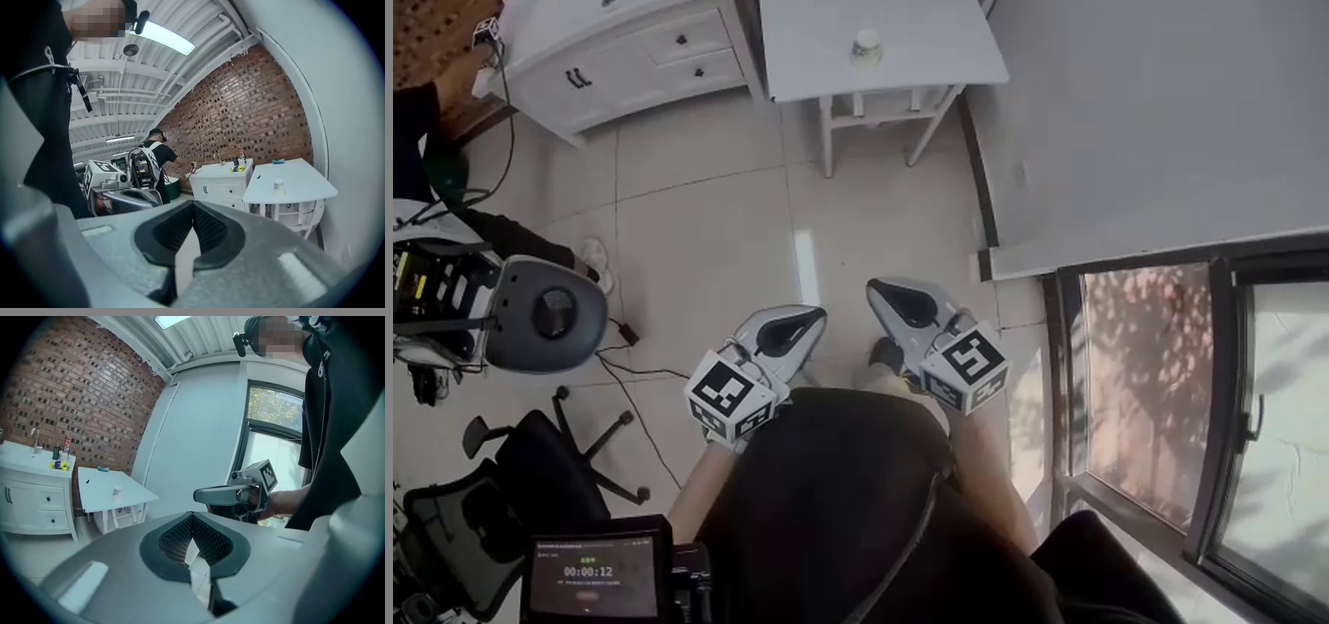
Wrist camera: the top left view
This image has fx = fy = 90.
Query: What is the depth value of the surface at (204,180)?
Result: Looks like 51.9 in.
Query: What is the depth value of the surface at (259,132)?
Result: Looks like 42.4 in.
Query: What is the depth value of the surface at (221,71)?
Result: Looks like 47.0 in.
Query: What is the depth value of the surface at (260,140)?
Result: Looks like 42.6 in.
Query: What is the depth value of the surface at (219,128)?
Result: Looks like 58.3 in.
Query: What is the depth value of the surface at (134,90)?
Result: Looks like 58.7 in.
